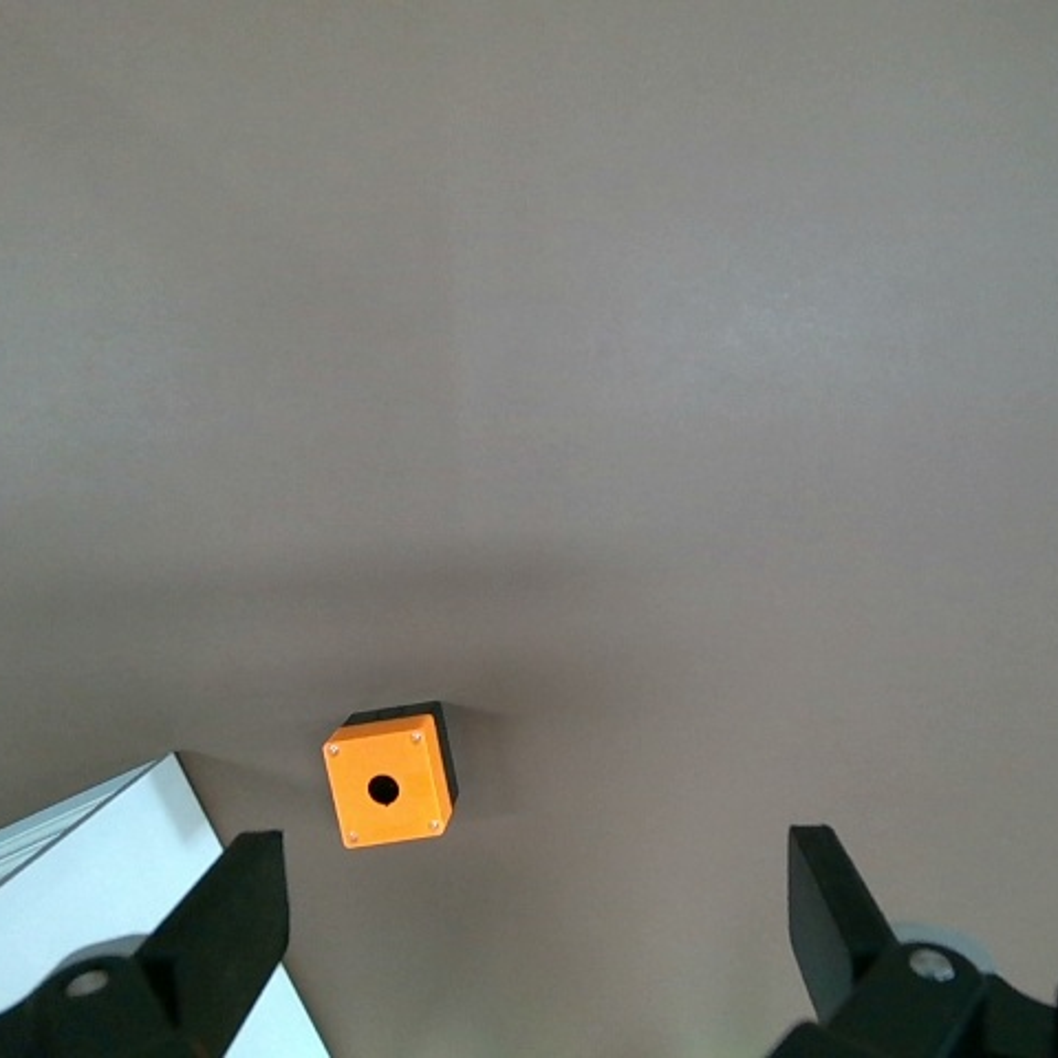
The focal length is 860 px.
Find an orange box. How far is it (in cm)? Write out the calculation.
Position in the image: (391, 754)
Endpoints: (331, 786), (453, 766)
Span in pixels = √((453 - 331)² + (786 - 766)²) = 124 px
Actual span ≈ 8.6 cm
Distance from the camera = focal length · actual span / span in pixels = 860 · 8.6 / 124 = 59.6 cm
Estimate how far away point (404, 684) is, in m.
0.645
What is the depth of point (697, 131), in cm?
58.7
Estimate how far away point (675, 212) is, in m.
0.594
